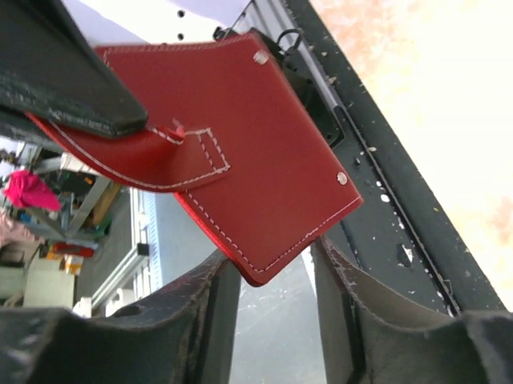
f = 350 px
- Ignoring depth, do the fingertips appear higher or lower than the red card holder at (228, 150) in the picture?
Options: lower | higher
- lower
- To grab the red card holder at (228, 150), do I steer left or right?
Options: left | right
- left
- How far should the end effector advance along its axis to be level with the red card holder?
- 0.010 m.
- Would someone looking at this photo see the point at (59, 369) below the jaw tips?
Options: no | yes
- yes
